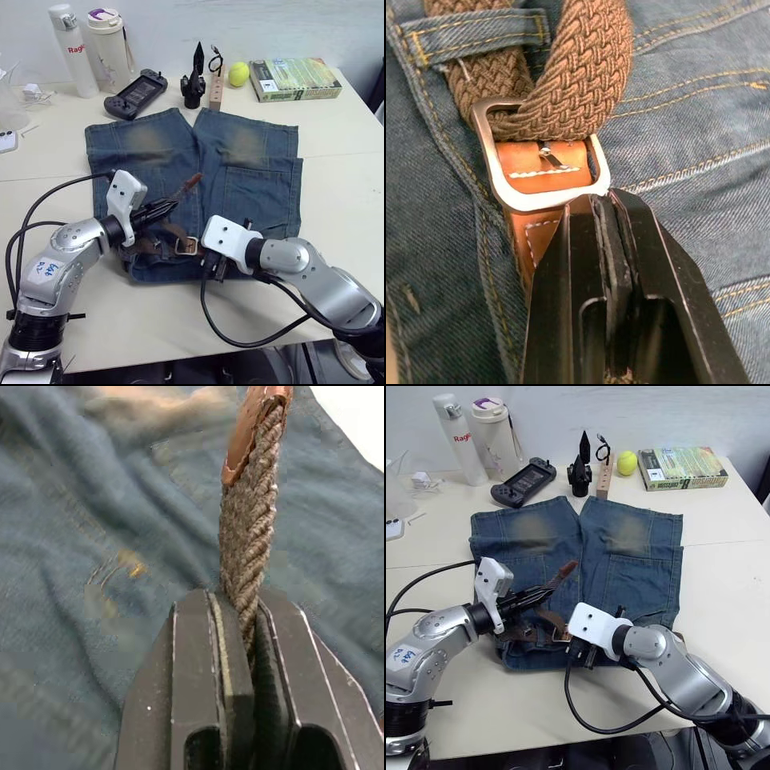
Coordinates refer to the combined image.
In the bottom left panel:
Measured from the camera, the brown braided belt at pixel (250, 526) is 3.2 inches away.
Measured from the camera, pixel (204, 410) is 13.5 inches away.
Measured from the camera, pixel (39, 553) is 8.3 inches away.
